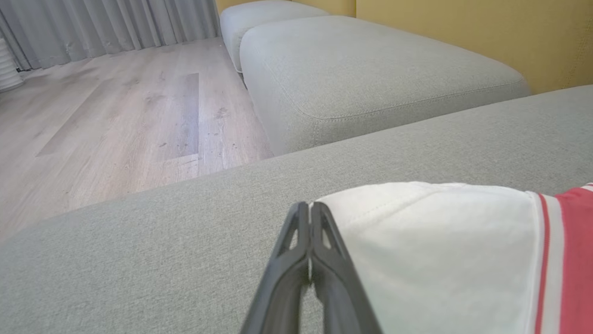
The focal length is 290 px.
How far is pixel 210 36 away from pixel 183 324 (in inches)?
139.75

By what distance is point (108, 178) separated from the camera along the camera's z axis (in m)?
1.088

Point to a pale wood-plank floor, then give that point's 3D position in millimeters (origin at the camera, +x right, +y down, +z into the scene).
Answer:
(76, 121), at (-1192, -245, 1608)

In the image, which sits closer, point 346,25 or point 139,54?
point 346,25

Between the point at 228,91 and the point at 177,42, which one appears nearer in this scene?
the point at 228,91

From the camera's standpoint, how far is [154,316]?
19.6 centimetres

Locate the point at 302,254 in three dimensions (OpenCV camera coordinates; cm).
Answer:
(0.2, 2.4, 8.0)

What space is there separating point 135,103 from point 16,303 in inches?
68.21

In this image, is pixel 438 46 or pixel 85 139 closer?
pixel 438 46

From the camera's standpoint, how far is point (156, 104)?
170.1cm

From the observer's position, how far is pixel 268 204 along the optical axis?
0.282 m

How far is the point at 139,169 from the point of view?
1.115m

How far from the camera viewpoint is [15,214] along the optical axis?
0.967 meters

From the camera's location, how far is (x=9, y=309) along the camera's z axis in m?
0.223

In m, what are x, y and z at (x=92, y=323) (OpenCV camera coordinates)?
(-0.145, 0.111, 0.199)

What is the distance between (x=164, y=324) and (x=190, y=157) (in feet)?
3.360

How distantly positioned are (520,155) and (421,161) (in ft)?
0.338

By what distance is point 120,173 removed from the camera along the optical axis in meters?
1.107
